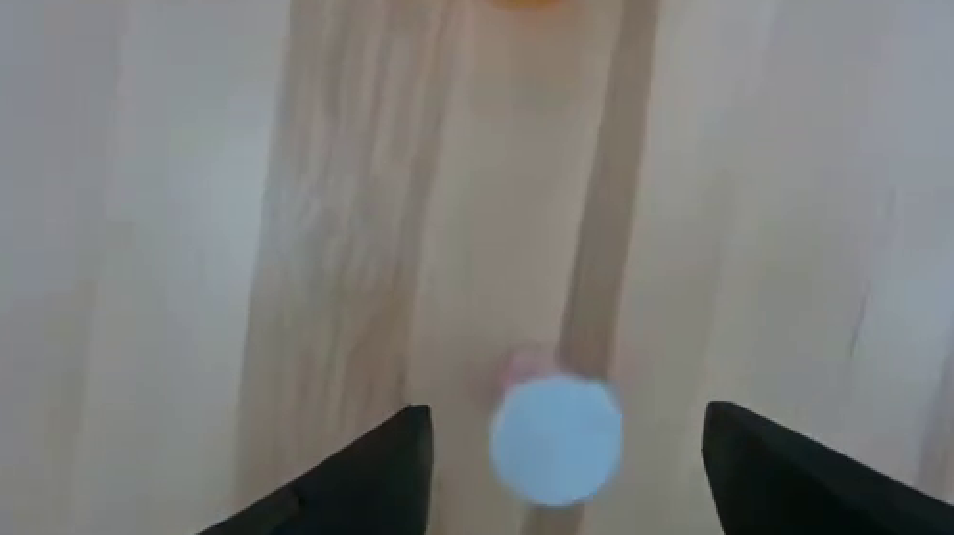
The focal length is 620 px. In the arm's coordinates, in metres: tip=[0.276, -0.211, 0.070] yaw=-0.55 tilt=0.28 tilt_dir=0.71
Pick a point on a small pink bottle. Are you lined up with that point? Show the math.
Small pink bottle: pixel (557, 434)
Spot straight below the gripper: (553, 411)
Gap right in the image ≈ 0.001 m
Gap up in the image ≈ -0.004 m
Image right, in the arm's axes = (cos(yaw), sin(yaw)) = (cos(-0.55), sin(-0.55)) = (0.853, -0.523)
Image up, in the arm's axes = (-sin(yaw), cos(yaw)) = (0.523, 0.853)
Move = gap right × image right + gap up × image up = 0.001 × (0.853, -0.523) + (-0.004) × (0.523, 0.853) = (-0.001, -0.004) m
Goal = tip + move = (0.276, -0.211) + (-0.001, -0.004) = (0.275, -0.215) m
Distance to move = √((-0.001)² + (-0.004)²) = 0.004 m
Lined up (within 0.02 m)? 0.004 < 0.02, so yes
